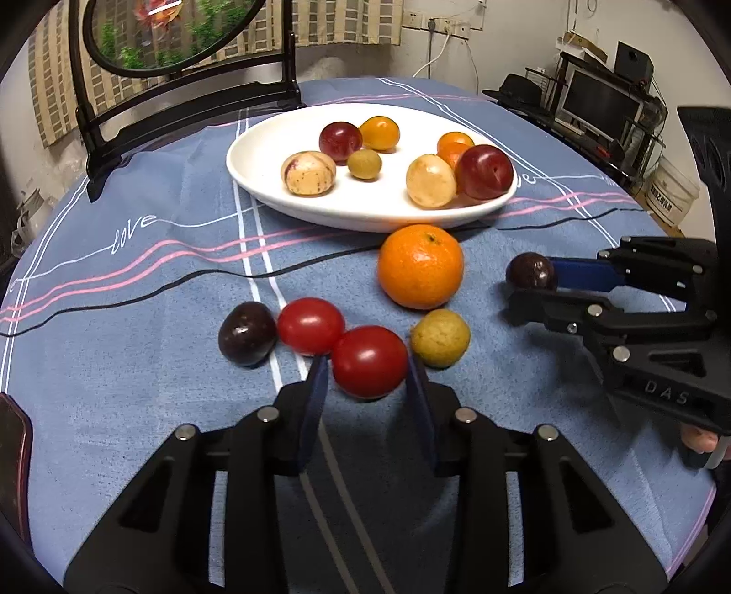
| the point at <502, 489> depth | 4.6 cm |
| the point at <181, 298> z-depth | 14.3 cm |
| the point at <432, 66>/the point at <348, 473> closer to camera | the point at <348, 473> |
